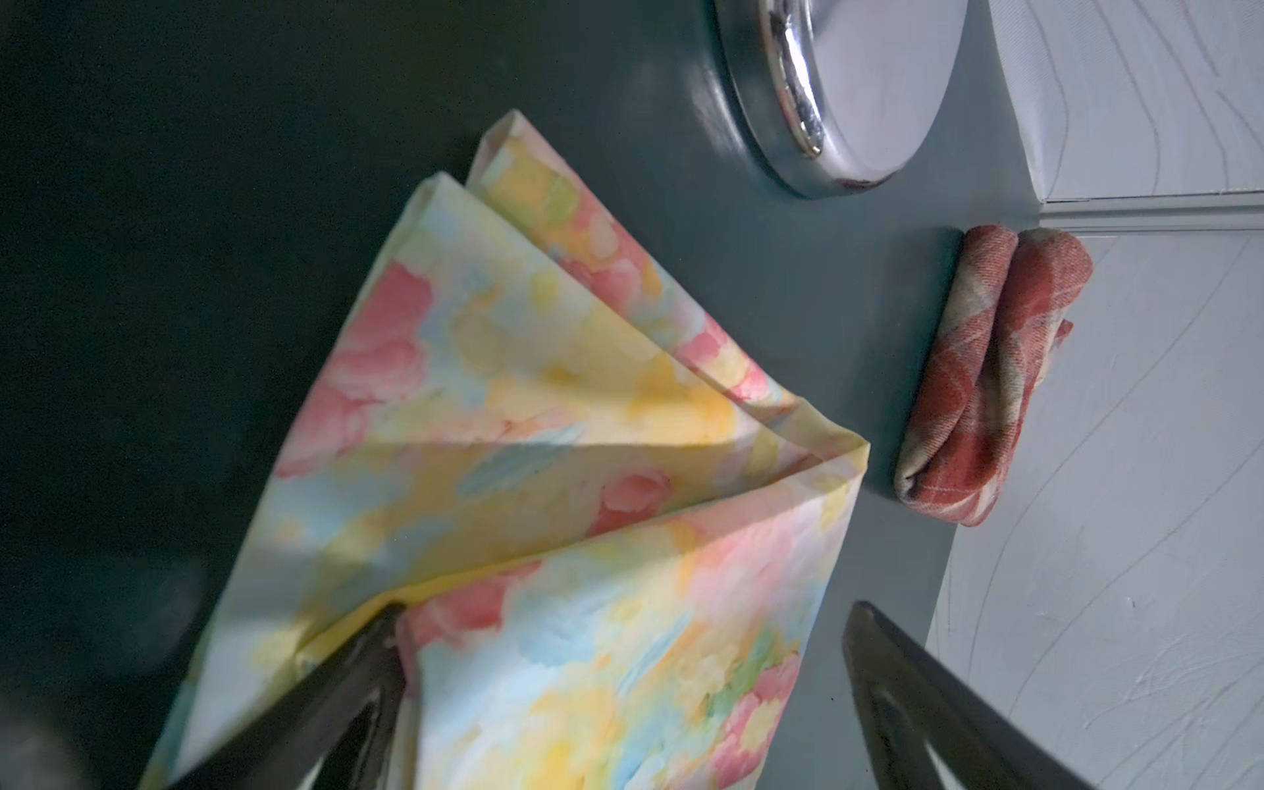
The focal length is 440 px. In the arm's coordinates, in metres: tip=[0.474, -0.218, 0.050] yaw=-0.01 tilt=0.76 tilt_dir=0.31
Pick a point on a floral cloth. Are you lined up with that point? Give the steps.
Floral cloth: at (550, 470)
Where the gripper would land if lowered vertically: (610, 617)
Offset right in the image ≈ -0.002 m
Offset up in the image ≈ 0.029 m
Image right, in the arm's axes = (cos(yaw), sin(yaw)) = (cos(-0.01), sin(-0.01)) = (1.000, -0.010)
Image up, in the arm's axes = (-sin(yaw), cos(yaw)) = (0.010, 1.000)
Move = offset right × image right + offset up × image up = -0.002 × (1.000, -0.010) + 0.029 × (0.010, 1.000) = (-0.002, 0.029) m
New position = tip + move = (0.474, -0.218) + (-0.002, 0.029) = (0.472, -0.189) m
Distance to move = √((-0.002)² + 0.029²) = 0.029 m
Lined up (within 0.02 m)? 0.029 ≥ 0.02, so no
